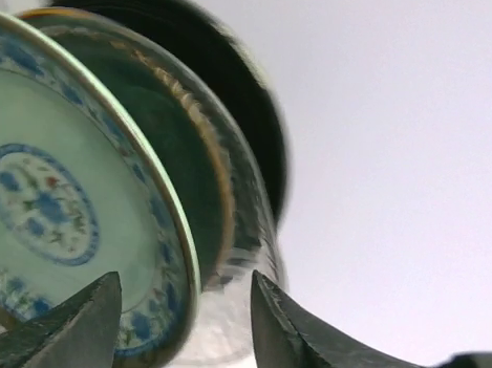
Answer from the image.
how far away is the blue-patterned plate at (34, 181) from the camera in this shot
0.160 m.
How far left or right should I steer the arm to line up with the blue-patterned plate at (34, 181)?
Left: 0.059 m.
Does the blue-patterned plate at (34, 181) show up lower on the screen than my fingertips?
No.
